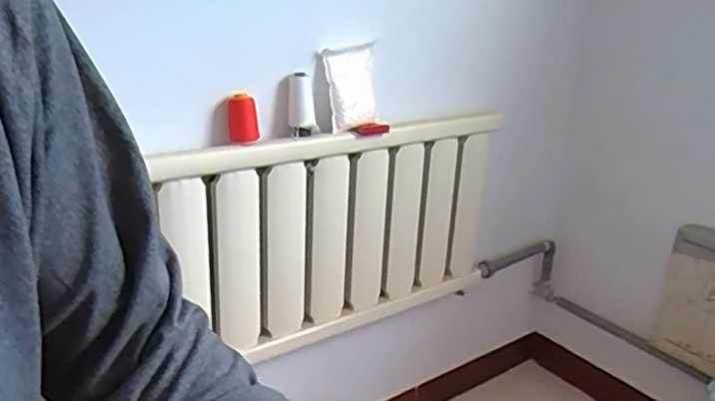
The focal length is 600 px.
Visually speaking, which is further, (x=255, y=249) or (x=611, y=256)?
(x=611, y=256)

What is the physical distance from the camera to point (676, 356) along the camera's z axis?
1663mm

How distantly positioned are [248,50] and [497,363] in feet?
4.816

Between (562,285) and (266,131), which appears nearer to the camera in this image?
(266,131)

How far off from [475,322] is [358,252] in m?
0.576

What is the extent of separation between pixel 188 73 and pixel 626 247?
4.255 ft

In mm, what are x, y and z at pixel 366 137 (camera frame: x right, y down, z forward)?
(21, -138, 1312)

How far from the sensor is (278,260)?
52.11 inches

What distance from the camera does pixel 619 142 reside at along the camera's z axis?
5.075 ft

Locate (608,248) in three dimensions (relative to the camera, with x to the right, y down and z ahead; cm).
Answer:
(74.6, 14.4, 179.0)

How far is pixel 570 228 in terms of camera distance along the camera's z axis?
6.060ft

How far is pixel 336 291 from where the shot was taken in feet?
4.803

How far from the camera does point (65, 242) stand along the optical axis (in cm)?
31.8

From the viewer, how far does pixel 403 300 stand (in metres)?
1.622

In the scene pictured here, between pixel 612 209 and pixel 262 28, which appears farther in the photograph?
pixel 612 209

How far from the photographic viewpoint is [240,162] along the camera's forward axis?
3.916 feet

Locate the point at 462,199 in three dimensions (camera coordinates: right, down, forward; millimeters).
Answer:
(284, -4, 1626)

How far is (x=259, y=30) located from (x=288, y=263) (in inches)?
19.88

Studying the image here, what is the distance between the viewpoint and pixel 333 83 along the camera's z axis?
1.266 m

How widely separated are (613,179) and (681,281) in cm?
33.1

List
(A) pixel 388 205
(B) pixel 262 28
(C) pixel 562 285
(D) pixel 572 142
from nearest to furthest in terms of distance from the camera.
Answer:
(B) pixel 262 28, (A) pixel 388 205, (D) pixel 572 142, (C) pixel 562 285

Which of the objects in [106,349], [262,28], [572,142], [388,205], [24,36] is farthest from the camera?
[572,142]

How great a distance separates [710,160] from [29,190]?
1.502m
